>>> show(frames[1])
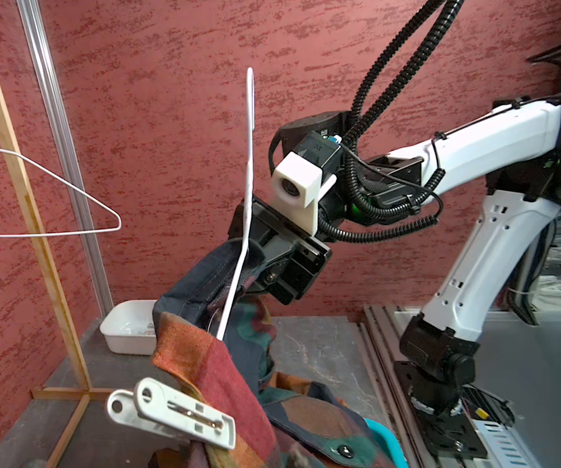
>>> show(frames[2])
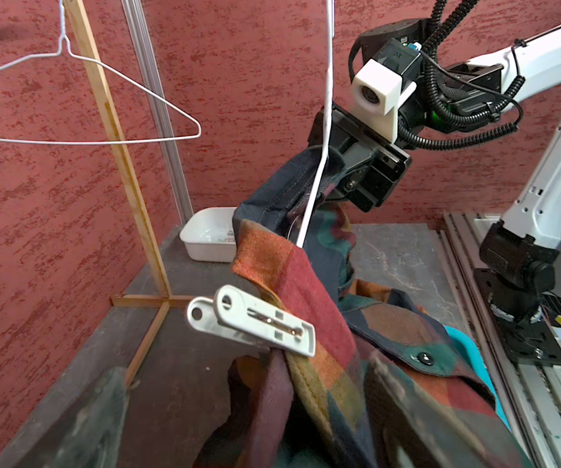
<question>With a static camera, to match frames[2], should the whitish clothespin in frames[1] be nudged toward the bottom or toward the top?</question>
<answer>Toward the top.</answer>
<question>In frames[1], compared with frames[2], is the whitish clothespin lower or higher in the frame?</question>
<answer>Lower.</answer>
